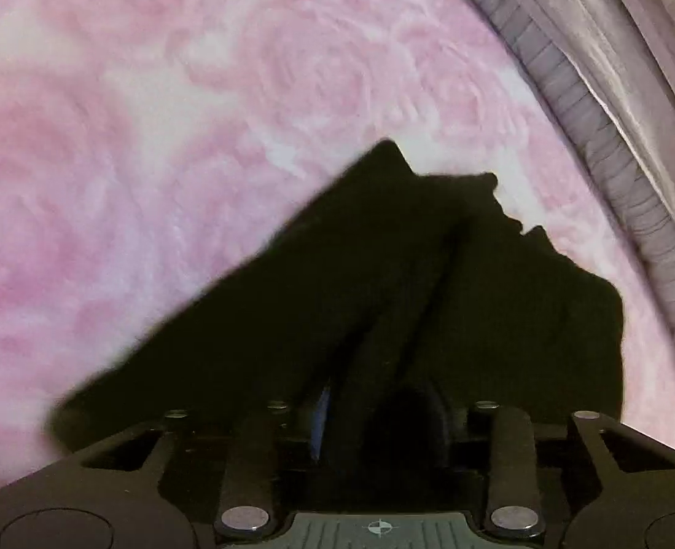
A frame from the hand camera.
Can you measure the surface at (34,75) to the surface at (51,42)? 2.2 cm
Can you measure the surface at (313,242) to the surface at (449,226)? 8.1 cm
Can you measure the surface at (130,7) to the surface at (588,31)? 39.7 cm
Which is nearest the camera out of the surface at (588,31) and the surface at (130,7)? The surface at (130,7)
depth of the surface at (9,117) 14.7 cm
How much distance separates the camera from the surface at (34,75)? 15.8 cm
How far is the surface at (51,42) from me, looking through this camera? 16.6 cm
